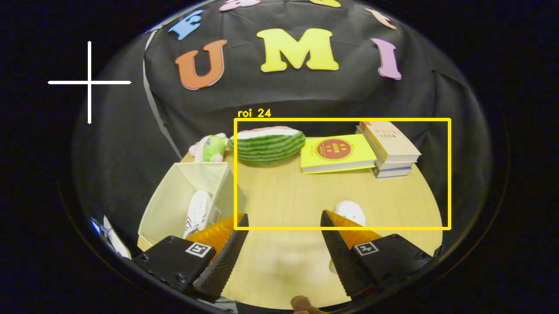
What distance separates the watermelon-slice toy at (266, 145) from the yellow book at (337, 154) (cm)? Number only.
25.2
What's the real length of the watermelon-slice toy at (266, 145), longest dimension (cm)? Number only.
28.1
